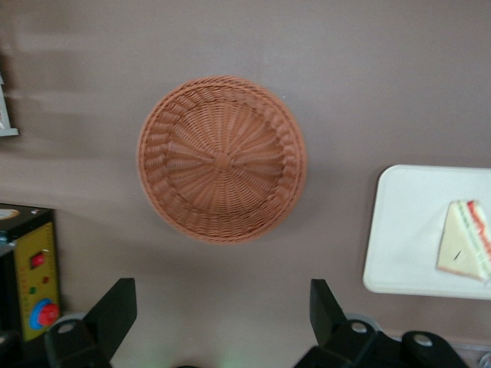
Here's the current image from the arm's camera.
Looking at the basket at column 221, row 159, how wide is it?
Somewhere near 29.0 cm.
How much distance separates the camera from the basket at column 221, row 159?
The camera is 55.1 cm from the basket at column 221, row 159.
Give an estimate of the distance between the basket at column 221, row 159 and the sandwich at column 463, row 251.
Roughly 50.5 cm in a straight line.
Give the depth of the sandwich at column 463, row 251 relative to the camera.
Maybe 57.9 cm.
